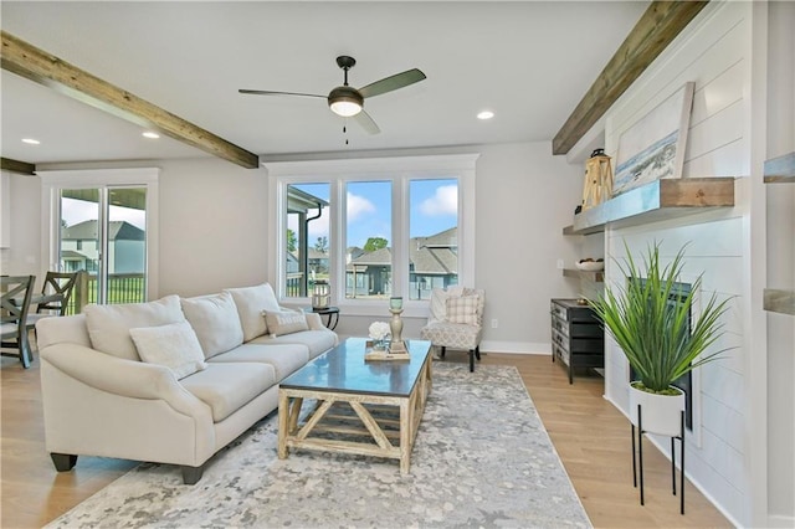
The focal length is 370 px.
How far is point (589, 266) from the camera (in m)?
3.795
